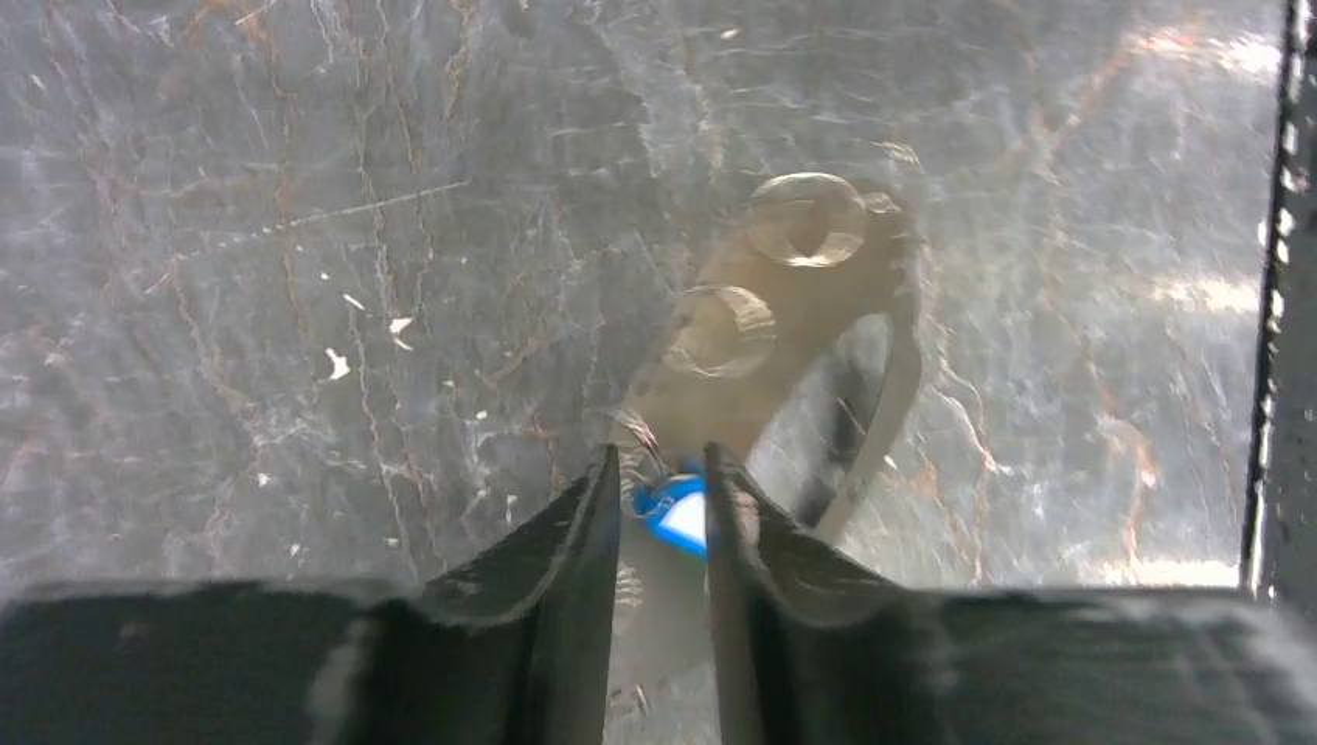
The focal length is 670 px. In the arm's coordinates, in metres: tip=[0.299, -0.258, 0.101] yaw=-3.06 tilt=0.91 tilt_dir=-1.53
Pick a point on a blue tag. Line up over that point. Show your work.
Blue tag: at (670, 505)
Going straight down, the gripper lands at: (650, 434)
Gap right in the image ≈ 0.004 m
Gap up in the image ≈ -0.017 m
Image right, in the arm's axes = (cos(yaw), sin(yaw)) = (cos(-3.06), sin(-3.06)) = (-0.997, -0.082)
Image up, in the arm's axes = (-sin(yaw), cos(yaw)) = (0.082, -0.997)
Move = gap right × image right + gap up × image up = 0.004 × (-0.997, -0.082) + (-0.017) × (0.082, -0.997) = (-0.005, 0.017) m
New position = tip + move = (0.299, -0.258) + (-0.005, 0.017) = (0.294, -0.241) m
Distance to move = √((-0.005)² + 0.017²) = 0.018 m
Lined up already (within 0.02 m)? 0.018 < 0.02, so yes
